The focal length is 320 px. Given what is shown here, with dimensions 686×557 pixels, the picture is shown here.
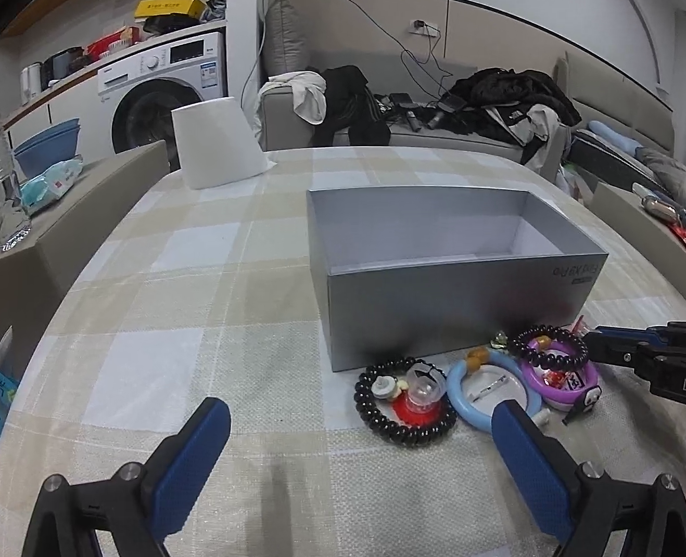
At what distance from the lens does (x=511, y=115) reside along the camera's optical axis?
1.18 meters

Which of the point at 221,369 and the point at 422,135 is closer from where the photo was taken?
the point at 221,369

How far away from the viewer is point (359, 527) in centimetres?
9.9

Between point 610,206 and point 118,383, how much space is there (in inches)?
24.66

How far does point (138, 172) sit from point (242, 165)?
0.723 ft

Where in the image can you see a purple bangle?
(561,377)

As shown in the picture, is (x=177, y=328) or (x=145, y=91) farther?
(x=145, y=91)

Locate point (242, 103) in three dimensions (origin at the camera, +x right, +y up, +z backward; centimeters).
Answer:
(-42.4, 74.6, -116.4)

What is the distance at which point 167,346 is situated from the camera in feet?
0.58

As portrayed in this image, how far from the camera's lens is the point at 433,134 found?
115.0cm

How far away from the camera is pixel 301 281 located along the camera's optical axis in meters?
0.23

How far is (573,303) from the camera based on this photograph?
17.4 cm

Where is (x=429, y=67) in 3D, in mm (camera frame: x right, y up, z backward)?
(450, 1180, -1446)

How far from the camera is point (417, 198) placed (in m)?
0.22

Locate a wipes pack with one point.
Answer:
[54,177]

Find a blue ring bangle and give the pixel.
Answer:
(489,390)

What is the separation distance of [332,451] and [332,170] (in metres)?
0.39

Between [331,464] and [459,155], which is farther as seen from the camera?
[459,155]

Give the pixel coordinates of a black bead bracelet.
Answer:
[401, 401]

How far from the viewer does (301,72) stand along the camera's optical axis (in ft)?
3.39

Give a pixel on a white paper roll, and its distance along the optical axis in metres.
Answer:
[218, 143], 0.375 metres

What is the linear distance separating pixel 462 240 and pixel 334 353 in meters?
0.15
